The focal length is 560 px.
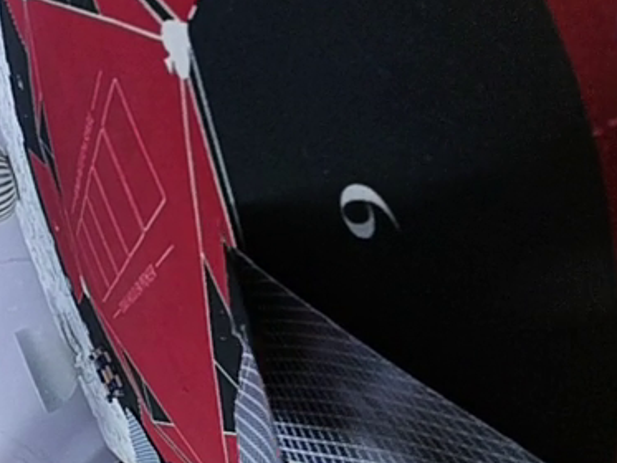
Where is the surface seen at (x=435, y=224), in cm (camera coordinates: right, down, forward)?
(1.8, -0.1, 7.8)

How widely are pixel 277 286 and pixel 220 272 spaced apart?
3.9 centimetres

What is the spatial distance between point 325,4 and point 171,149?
82mm

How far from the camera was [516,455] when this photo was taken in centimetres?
7.6

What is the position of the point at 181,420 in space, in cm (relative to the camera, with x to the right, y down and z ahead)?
(-6.0, 9.2, 25.7)

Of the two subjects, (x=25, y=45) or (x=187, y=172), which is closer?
(x=187, y=172)

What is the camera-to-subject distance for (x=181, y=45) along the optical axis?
0.406 ft

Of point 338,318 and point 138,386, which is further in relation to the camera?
point 138,386

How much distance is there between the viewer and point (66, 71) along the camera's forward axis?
225mm

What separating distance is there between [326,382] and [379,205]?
3.7 cm

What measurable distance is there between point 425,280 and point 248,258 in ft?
0.188

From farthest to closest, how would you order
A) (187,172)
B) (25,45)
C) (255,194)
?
1. (25,45)
2. (187,172)
3. (255,194)

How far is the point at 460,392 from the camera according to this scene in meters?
0.085

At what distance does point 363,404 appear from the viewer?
0.323 feet

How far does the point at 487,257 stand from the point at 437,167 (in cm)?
1.4

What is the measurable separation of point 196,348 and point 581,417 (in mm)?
148

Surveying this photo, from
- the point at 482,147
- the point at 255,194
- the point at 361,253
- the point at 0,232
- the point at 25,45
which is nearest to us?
the point at 482,147

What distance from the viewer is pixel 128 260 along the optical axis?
23.3cm

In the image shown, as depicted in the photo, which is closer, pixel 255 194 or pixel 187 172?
pixel 255 194

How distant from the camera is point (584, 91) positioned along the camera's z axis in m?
0.053

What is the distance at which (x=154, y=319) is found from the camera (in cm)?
22.8

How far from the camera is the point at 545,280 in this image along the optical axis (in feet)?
0.215

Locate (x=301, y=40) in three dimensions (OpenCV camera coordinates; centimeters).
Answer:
(-0.1, -3.1, 8.9)
